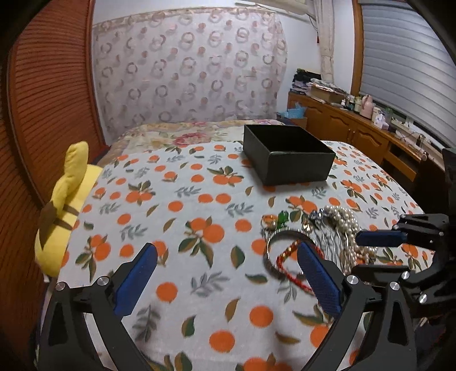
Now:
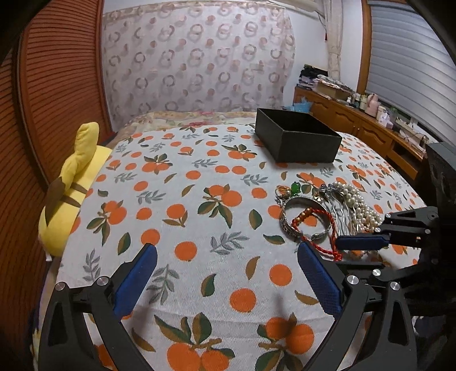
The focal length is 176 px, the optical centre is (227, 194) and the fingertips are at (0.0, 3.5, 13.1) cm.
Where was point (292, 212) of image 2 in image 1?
[278, 246]
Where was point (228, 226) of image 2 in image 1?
[208, 266]
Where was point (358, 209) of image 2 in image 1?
[350, 236]
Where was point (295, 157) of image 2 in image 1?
[284, 179]
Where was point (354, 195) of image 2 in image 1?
[347, 221]
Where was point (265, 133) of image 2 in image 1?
[253, 152]
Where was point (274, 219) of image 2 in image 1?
[257, 256]
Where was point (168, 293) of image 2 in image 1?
[151, 332]
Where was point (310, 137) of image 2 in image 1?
[300, 156]
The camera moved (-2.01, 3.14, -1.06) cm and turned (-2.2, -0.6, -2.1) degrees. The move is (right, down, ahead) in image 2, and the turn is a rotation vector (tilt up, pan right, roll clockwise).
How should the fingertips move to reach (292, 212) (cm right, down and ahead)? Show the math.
In image 1: (278, 246)
Lens distortion: too large to triangulate
Depth by eye ~ 19.5 cm
Right of the camera ~ 7.6 cm
Down from the camera ~ 2.1 cm
From the fingertips = (right, down, depth) - fingertips = (7.6, 2.1, 19.5) - (0.0, 3.5, 13.1) = (7.6, -1.4, 6.4) cm
Between the fingers? no
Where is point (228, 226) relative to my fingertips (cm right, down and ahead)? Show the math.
In image 1: (208, 266)
Lens distortion: too large to triangulate
Depth by eye ~ 17.6 cm
Right of the camera = (x - centre x) * depth / focal length = (228 - 227) * 17.6 / 176 = 0.1 cm
Down from the camera = (y - centre y) * depth / focal length = (226 - 194) * 17.6 / 176 = 3.2 cm
From the fingertips = (right, down, depth) - fingertips = (0.1, 3.2, 17.6) - (0.0, 3.5, 13.1) = (0.1, -0.3, 4.5) cm
Between the fingers? no
